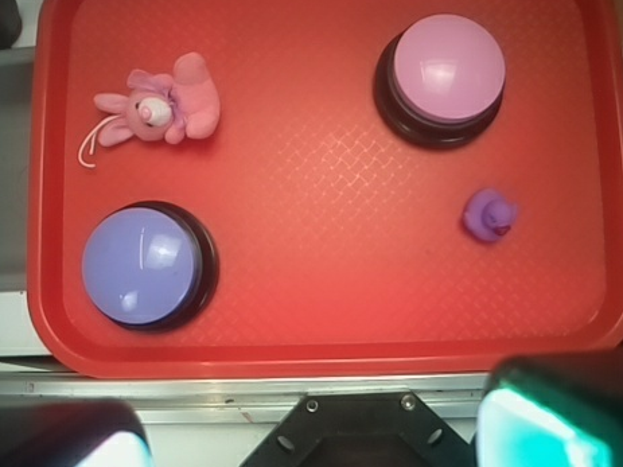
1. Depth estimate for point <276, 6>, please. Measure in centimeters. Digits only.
32
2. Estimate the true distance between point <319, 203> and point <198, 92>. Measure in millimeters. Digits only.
103
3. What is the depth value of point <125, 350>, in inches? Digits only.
11
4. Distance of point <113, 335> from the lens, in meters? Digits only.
0.29
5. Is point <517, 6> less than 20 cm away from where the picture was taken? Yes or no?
No.
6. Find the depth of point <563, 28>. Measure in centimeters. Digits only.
32
